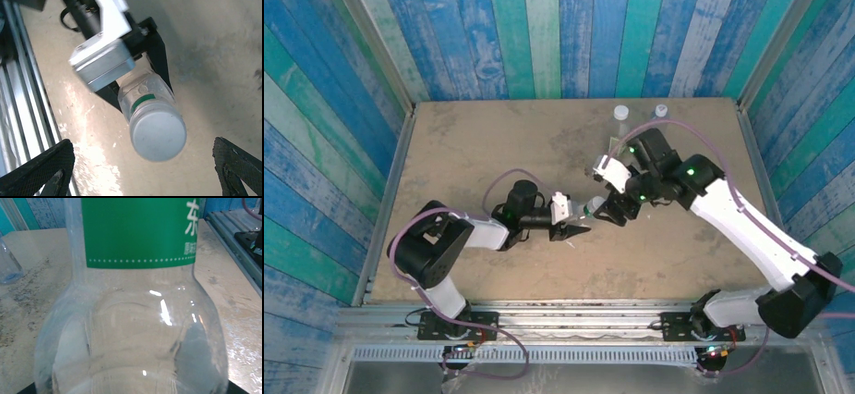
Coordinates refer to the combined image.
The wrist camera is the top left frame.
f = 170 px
- lateral correction for the white cap near column 158, row 135: right
- forward fingertip travel left to the white cap near column 158, row 135 (cm): 2
